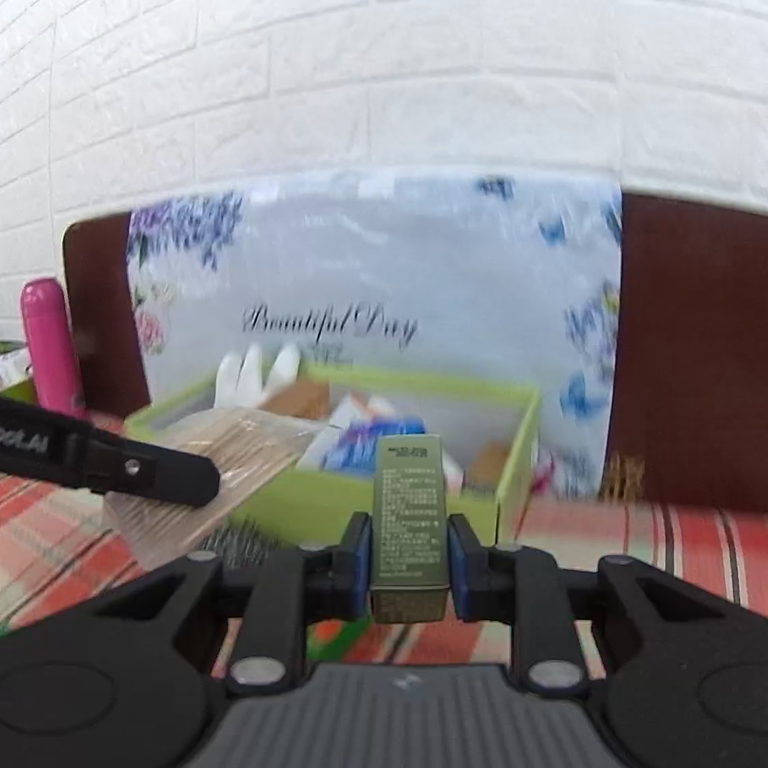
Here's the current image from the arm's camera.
[request] Imagine someone sliding the pink bottle over to the small olive-green carton @ column 407, row 505. Right or left, in the image?
A: right
B: left
[reply] A
[request] Does the small olive-green carton @ column 407, row 505 come in narrower than 8 millimetres?
A: Yes
B: No
[reply] B
[request] Does moving the small olive-green carton @ column 407, row 505 to where the pink bottle is mean moving it farther from the camera or closer to the camera?
A: closer
B: farther
[reply] B
[request] If the small olive-green carton @ column 407, row 505 were slid to the pink bottle, which way would it move in the image, down or up?
A: up
B: down
[reply] A
